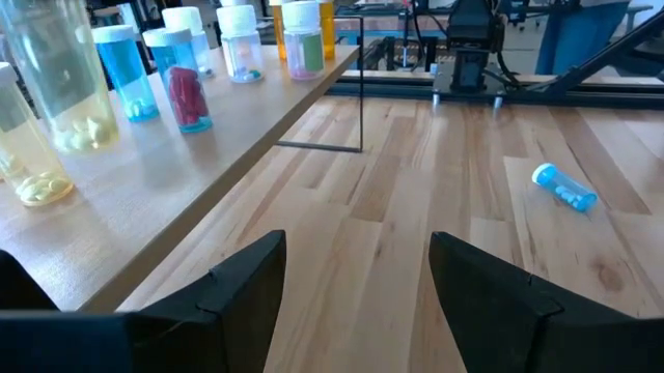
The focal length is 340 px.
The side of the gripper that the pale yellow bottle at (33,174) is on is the left.
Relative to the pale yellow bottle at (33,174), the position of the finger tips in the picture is lower.
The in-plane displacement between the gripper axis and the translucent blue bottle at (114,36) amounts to 154 mm to the left and 75 mm up.
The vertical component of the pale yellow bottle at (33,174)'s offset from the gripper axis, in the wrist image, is 8 mm up.
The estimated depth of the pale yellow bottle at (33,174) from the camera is 159 mm.
